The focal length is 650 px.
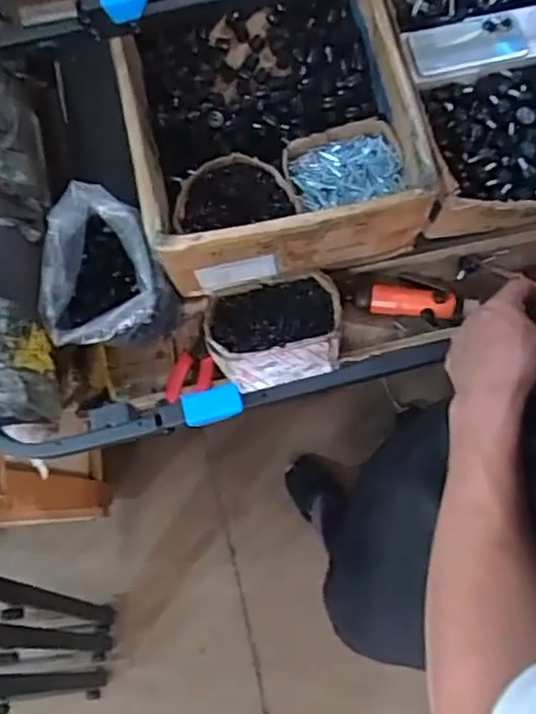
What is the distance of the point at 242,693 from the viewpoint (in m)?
1.458

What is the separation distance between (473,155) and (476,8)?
252mm

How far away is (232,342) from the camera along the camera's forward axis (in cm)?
84.2

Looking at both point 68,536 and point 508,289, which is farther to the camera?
point 68,536

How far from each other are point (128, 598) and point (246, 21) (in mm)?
1188

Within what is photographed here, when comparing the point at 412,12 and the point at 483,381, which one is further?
the point at 412,12

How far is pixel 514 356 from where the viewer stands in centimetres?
50.1

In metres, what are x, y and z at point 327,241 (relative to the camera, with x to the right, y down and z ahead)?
(0.074, -0.143, 0.799)

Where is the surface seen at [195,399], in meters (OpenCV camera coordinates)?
(-0.069, 0.040, 0.626)

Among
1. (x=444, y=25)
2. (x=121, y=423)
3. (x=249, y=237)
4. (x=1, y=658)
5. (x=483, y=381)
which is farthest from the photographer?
(x=1, y=658)

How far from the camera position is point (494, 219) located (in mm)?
814

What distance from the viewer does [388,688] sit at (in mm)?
1442

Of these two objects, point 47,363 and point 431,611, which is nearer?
point 431,611

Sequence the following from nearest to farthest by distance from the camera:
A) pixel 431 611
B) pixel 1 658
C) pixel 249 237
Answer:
pixel 431 611, pixel 249 237, pixel 1 658

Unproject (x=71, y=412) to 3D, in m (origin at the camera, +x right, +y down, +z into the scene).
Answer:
(-0.263, 0.073, 0.895)

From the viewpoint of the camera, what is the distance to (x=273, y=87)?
37.56 inches

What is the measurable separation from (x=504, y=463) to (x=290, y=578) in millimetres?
1095

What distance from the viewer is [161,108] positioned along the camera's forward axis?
94.7 cm

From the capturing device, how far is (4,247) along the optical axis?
0.754m

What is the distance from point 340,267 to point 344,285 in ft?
0.146

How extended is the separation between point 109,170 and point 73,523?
77.4cm

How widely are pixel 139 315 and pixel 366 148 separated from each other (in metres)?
0.375

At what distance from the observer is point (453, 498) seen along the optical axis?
18.47 inches
